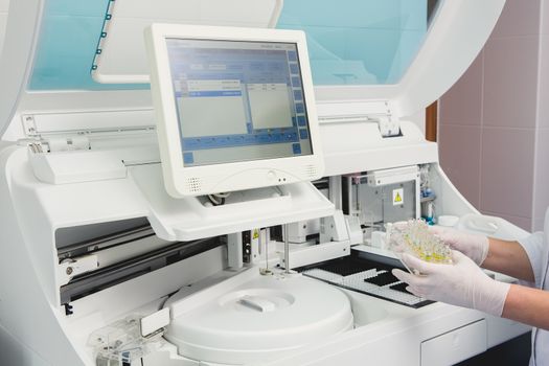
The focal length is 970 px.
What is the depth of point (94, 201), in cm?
176.0
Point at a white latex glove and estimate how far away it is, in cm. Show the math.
Position in the image: (455, 283)
Edges: (394, 269), (505, 297)
Size in pixels = sqrt((505 - 394)**2 + (297 - 269)**2) = 114 px
Actual size ~ 22.0 cm
Depth = focal length * actual size / size in pixels = 970 * 22.0 / 114 = 187.2 cm
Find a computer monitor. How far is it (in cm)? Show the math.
Position in the image: (233, 108)
Edges: (156, 24), (298, 181)
Size in pixels = sqrt((298 - 156)**2 + (181 - 24)**2) = 212 px
Actual size ~ 40.5 cm
Depth = focal length * actual size / size in pixels = 970 * 40.5 / 212 = 185.3 cm
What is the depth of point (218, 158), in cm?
183.7
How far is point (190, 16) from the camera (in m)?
2.008
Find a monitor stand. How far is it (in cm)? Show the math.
Position in the image: (229, 212)
Edges: (150, 206), (334, 208)
Size in pixels = sqrt((334 - 150)**2 + (208 - 206)**2) = 184 px
Actual size ~ 34.9 cm
Depth = focal length * actual size / size in pixels = 970 * 34.9 / 184 = 184.0 cm
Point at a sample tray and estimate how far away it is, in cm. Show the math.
Position in the image: (364, 278)
Edges: (298, 268), (432, 301)
Size in pixels = sqrt((432 - 298)**2 + (301 - 268)**2) = 138 px
Actual size ~ 31.0 cm
Depth = focal length * actual size / size in pixels = 970 * 31.0 / 138 = 217.9 cm
